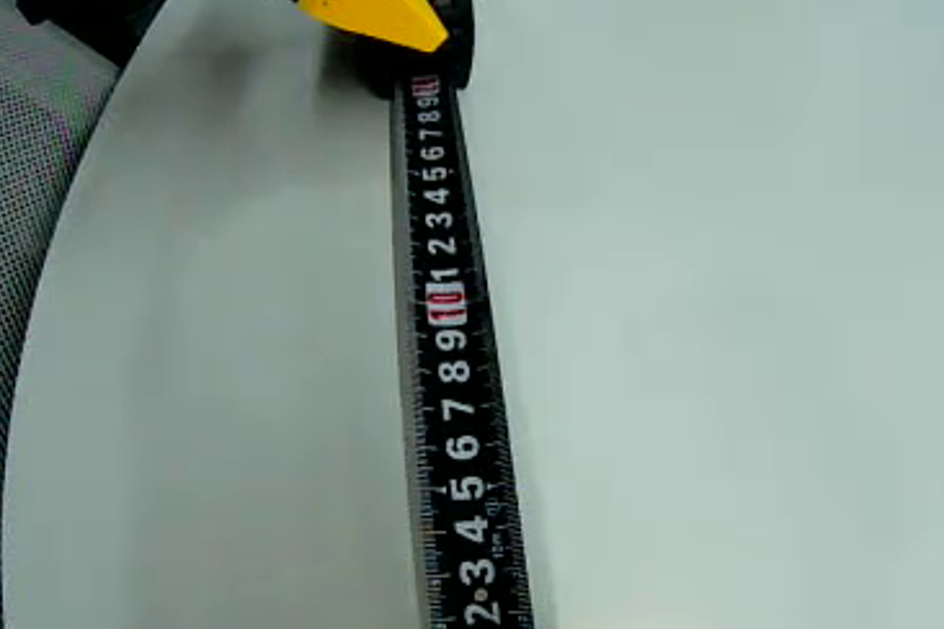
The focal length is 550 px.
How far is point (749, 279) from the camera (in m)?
0.153
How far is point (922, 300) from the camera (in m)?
0.149
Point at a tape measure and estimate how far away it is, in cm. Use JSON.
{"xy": [468, 522], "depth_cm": 11.9}
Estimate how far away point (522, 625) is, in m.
0.110
